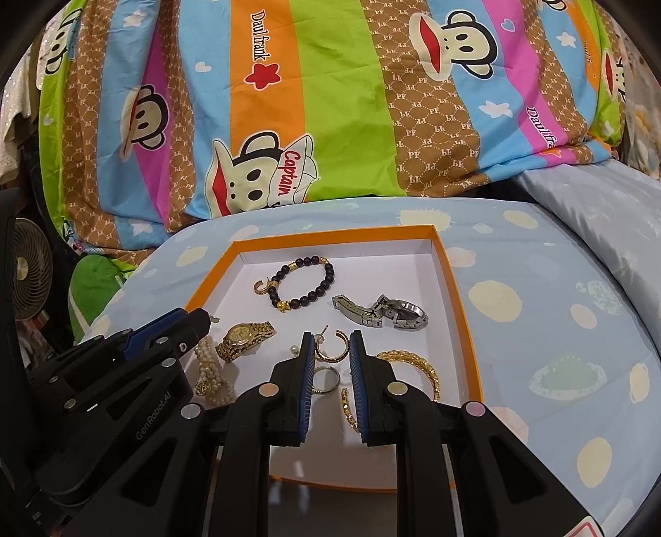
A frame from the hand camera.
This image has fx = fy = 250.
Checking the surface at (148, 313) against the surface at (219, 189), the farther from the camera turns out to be the surface at (219, 189).
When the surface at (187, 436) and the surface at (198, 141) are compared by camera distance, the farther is the surface at (198, 141).
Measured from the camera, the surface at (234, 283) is 0.25 m away.
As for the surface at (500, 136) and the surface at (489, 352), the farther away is the surface at (500, 136).
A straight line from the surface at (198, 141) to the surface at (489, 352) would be 0.56 m long.
